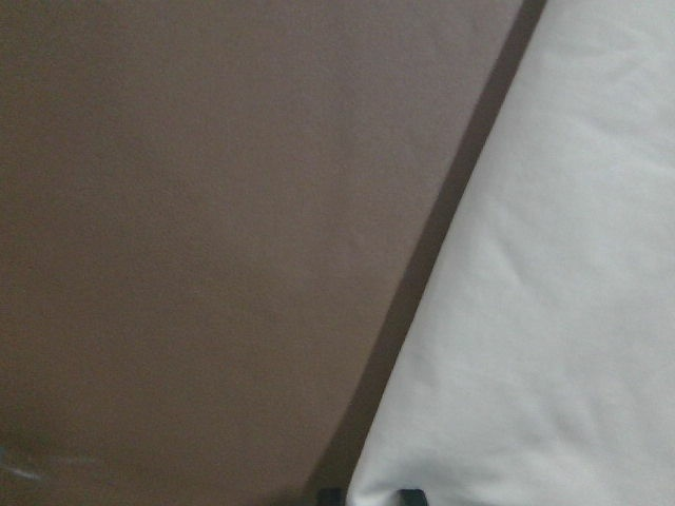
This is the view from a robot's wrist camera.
Query: How far is the spot at pixel [308, 246] located from the spot at pixel [304, 62]?
[A] 10 cm
[B] 17 cm
[C] 6 cm
[D] 3 cm
Result: C
Query: How far is the spot at pixel [334, 104] located from the spot at pixel [176, 124]?
[A] 19 cm
[B] 10 cm
[C] 5 cm
Result: C
Query: How far is the spot at pixel [397, 292] located from the spot at pixel [402, 391]?
[A] 3 cm
[B] 7 cm
Result: A
